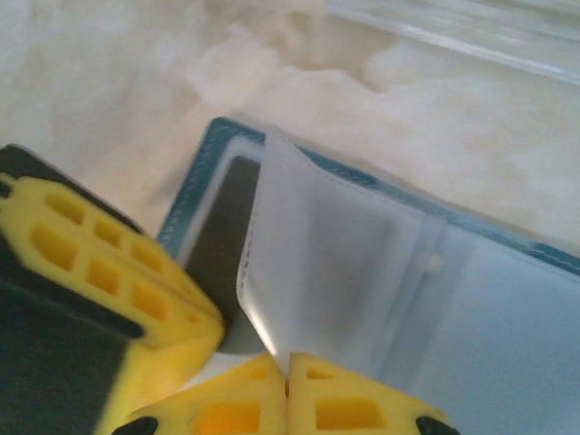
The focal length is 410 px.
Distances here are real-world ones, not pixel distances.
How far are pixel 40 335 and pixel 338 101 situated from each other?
0.104 meters

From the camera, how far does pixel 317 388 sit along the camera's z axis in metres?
0.073

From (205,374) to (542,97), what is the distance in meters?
0.125

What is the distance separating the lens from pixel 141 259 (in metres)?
0.109

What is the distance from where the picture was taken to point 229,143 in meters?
0.136

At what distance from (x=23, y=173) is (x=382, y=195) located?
0.304 ft

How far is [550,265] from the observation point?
104mm

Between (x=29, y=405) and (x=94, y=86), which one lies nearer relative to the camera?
(x=29, y=405)

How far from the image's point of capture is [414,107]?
12.4 cm

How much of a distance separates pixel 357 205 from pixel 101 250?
0.227 ft

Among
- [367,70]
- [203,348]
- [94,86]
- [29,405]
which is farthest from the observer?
[94,86]

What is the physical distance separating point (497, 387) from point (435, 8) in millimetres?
112

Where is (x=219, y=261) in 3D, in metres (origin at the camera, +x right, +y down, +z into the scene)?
(-0.022, 0.014, 0.125)

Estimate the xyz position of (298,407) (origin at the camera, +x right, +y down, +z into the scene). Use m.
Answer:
(0.001, 0.031, 0.066)

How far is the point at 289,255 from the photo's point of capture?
117 millimetres

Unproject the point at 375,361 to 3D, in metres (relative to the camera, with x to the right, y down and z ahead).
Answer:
(0.023, 0.039, 0.109)

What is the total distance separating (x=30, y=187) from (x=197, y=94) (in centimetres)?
7.4

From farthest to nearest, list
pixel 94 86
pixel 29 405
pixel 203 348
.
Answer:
pixel 94 86, pixel 203 348, pixel 29 405

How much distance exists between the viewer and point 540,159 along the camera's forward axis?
0.112 m

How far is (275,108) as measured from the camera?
138 mm

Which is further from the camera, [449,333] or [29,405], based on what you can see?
[449,333]

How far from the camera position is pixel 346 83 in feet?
0.434

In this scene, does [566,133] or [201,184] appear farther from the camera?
[201,184]
